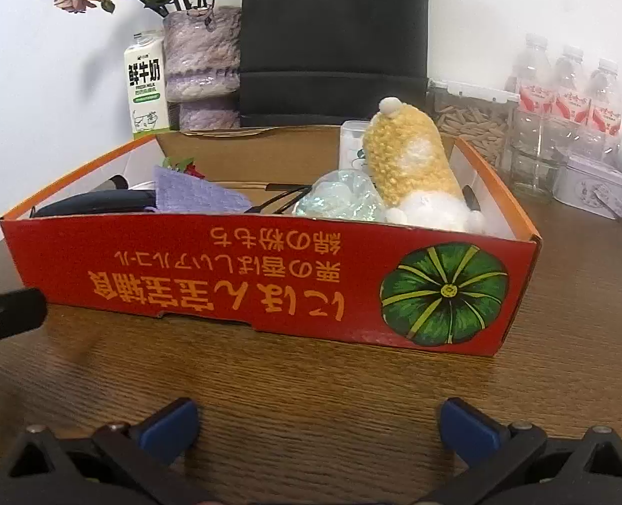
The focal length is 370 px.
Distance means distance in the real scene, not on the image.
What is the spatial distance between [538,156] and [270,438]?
1.500ft

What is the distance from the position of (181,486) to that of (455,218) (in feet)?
0.57

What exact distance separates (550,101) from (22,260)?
62.6 centimetres

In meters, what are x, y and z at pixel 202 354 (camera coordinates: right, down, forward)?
(-0.058, 0.053, 0.186)

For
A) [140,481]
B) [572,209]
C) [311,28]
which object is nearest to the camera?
[140,481]

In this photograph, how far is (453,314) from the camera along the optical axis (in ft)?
0.55

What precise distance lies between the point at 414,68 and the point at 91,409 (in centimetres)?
47.2

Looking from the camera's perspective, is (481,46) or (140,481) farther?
(481,46)

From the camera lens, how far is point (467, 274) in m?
0.15

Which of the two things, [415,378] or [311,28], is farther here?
[311,28]

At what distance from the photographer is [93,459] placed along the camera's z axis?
69 mm

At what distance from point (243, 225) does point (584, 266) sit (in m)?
0.29

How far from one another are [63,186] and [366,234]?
259mm

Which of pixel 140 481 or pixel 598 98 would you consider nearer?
pixel 140 481

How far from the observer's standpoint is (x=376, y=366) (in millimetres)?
177

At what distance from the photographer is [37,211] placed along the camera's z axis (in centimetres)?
20.5

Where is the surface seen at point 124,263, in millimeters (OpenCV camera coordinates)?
(-103, 3, 189)

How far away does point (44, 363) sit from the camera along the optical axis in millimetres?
177

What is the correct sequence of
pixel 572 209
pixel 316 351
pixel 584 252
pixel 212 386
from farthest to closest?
pixel 572 209 → pixel 584 252 → pixel 316 351 → pixel 212 386

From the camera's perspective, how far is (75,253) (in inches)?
7.59

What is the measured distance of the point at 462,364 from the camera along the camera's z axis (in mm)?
176

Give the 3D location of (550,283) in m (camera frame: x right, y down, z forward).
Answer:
(0.184, 0.017, 0.244)

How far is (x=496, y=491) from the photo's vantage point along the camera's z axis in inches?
2.19
